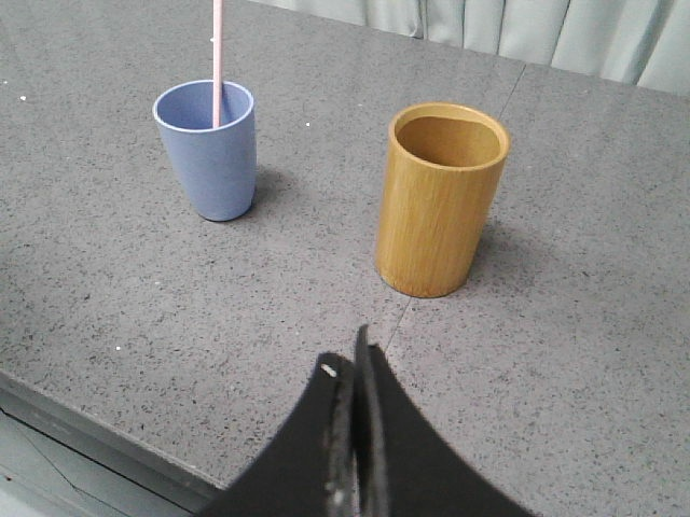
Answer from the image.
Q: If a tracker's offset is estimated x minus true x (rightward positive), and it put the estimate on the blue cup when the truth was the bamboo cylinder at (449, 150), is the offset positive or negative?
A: Negative
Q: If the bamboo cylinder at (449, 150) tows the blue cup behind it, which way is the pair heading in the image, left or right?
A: Right
